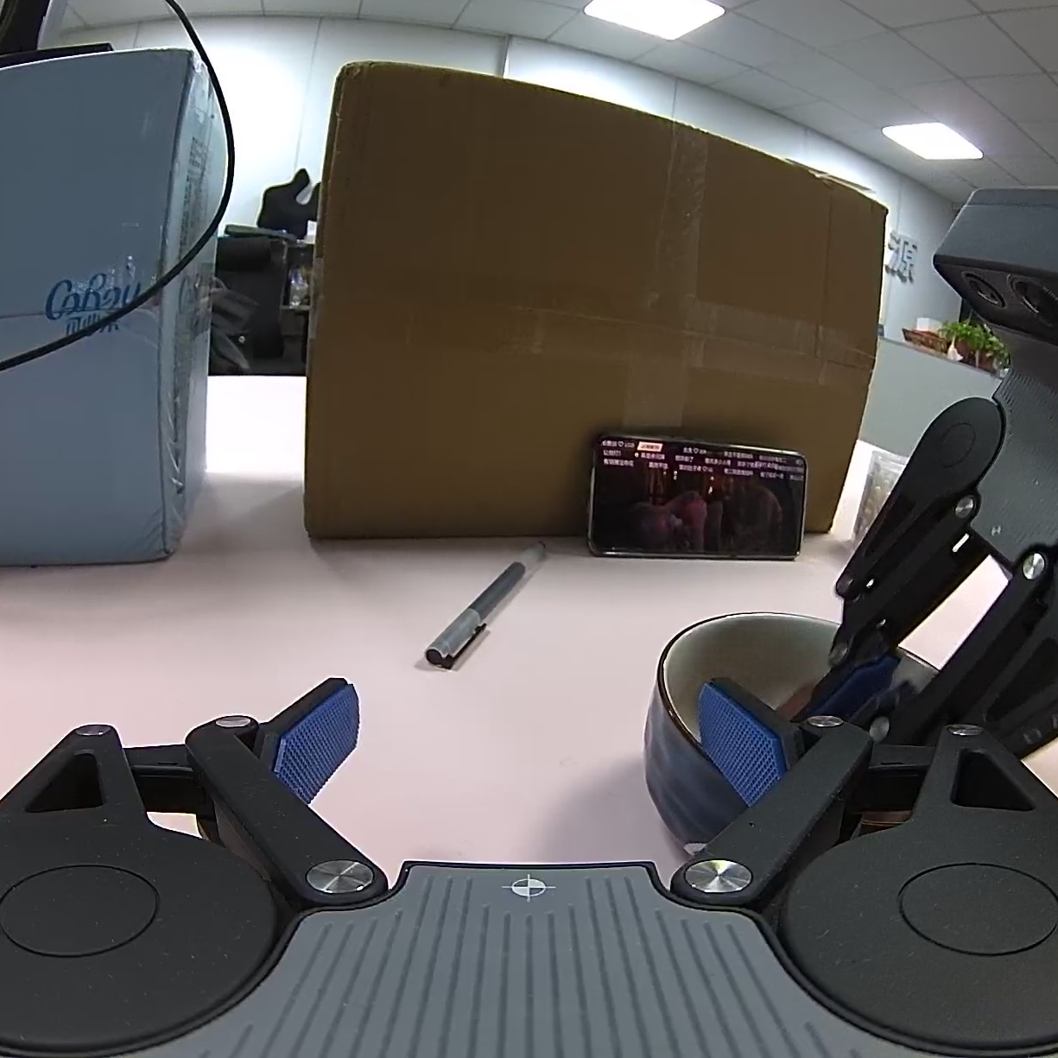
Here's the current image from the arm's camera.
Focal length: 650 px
Determine the physical width of the phone.
(a) 0.07 metres
(b) 0.28 metres
(c) 0.14 metres
Answer: a
Farther one, the phone or the brown taped cardboard box?
(a) the phone
(b) the brown taped cardboard box
Answer: a
